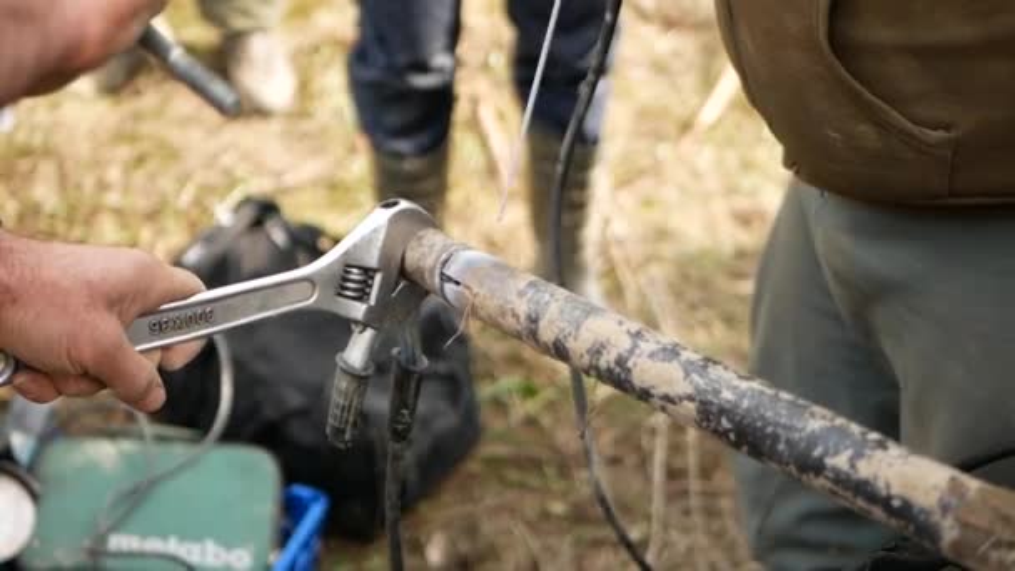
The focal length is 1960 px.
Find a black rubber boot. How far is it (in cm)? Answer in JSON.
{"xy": [414, 179], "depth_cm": 287.4}
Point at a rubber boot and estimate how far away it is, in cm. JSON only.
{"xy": [570, 211], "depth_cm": 302.2}
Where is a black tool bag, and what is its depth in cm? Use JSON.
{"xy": [308, 374], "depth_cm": 275.4}
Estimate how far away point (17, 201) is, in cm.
333.1
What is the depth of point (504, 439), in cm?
296.7
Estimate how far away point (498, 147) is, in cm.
350.7
